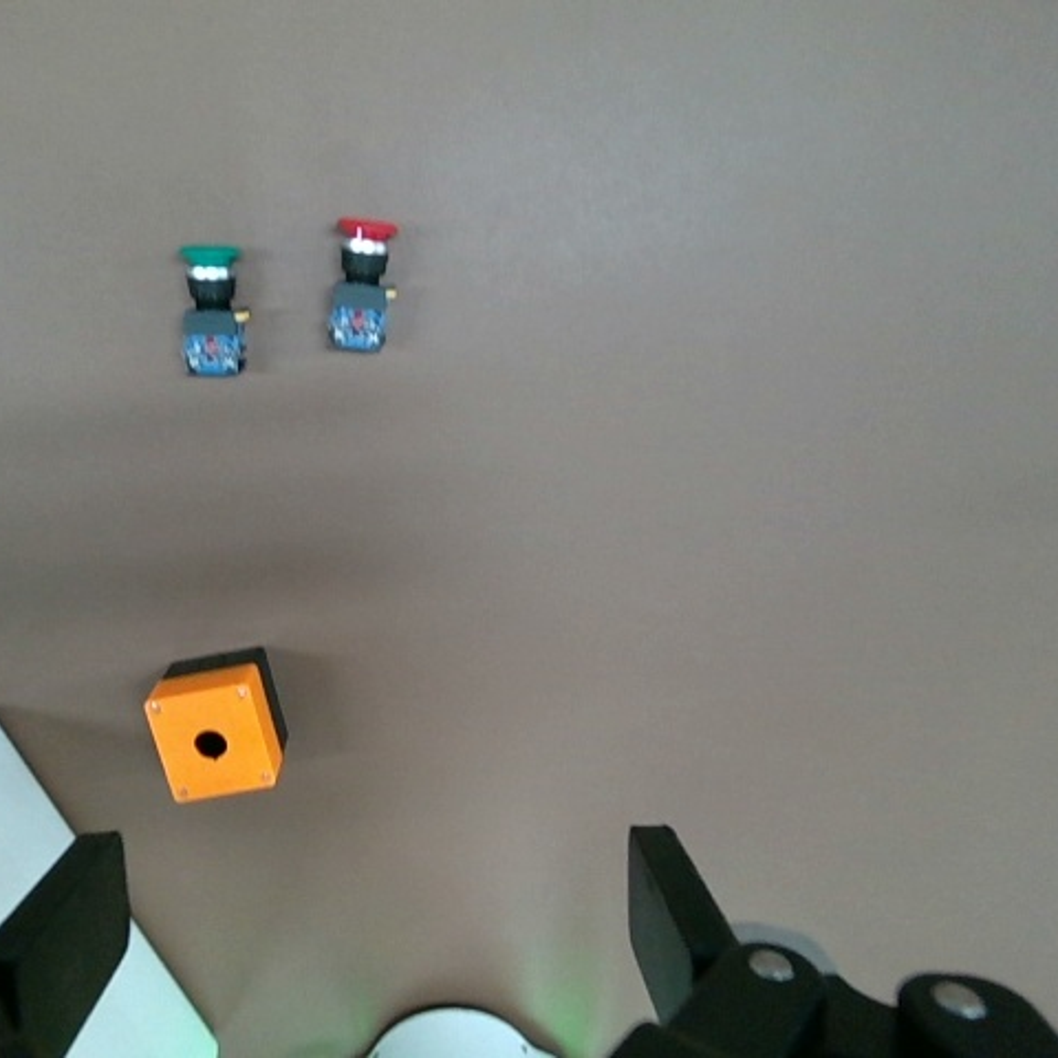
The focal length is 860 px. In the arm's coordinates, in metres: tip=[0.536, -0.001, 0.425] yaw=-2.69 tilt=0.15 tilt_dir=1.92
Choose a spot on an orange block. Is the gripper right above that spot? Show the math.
Orange block: at (212, 710)
Spot straight below the gripper: (422, 453)
Offset right in the image: about -0.142 m
Offset up in the image: about -0.161 m
Image right, in the arm's axes = (cos(yaw), sin(yaw)) = (cos(-2.69), sin(-2.69)) = (-0.900, -0.436)
Image up, in the arm's axes = (-sin(yaw), cos(yaw)) = (0.436, -0.900)
Move = offset right * image right + offset up * image up = -0.142 * (-0.900, -0.436) + (-0.161) * (0.436, -0.900) = (0.058, 0.207) m
New position = tip + move = (0.536, -0.001) + (0.058, 0.207) = (0.594, 0.206) m
Length of the move = sqrt(0.058^2 + 0.207^2) = 0.215 m
Lined up (within 0.02 m)? 0.215 >= 0.02, so no
